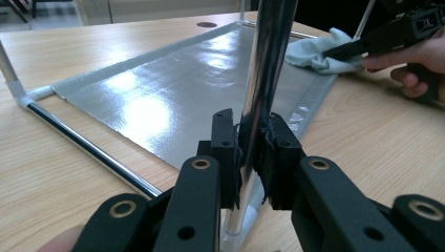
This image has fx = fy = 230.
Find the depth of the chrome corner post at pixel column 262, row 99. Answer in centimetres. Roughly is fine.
Measured from the camera, the chrome corner post at pixel column 262, row 99 is 8 centimetres away.
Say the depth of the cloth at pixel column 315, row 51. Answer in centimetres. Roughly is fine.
The cloth at pixel column 315, row 51 is at a depth of 37 centimetres.
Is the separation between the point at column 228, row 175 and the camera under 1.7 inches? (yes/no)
no
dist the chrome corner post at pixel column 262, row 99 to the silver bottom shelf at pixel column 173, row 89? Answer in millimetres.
Straight-line distance, the chrome corner post at pixel column 262, row 99 to the silver bottom shelf at pixel column 173, row 89: 223 millimetres.
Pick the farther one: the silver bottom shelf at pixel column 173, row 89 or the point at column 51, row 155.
Checking the silver bottom shelf at pixel column 173, row 89 against the point at column 51, row 155, the farther from the camera turns out to be the silver bottom shelf at pixel column 173, row 89.
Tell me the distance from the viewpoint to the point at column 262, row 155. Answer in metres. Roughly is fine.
Relative to the camera, the point at column 262, row 155 sits at a depth of 0.09 metres.
